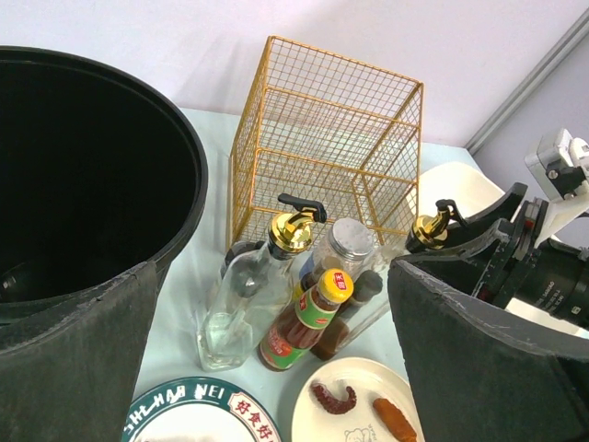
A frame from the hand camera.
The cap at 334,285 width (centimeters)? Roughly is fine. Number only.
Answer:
3
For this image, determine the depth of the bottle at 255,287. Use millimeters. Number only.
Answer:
355
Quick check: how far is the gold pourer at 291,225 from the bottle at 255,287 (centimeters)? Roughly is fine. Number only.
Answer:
8
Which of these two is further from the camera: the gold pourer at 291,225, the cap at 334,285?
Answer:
cap
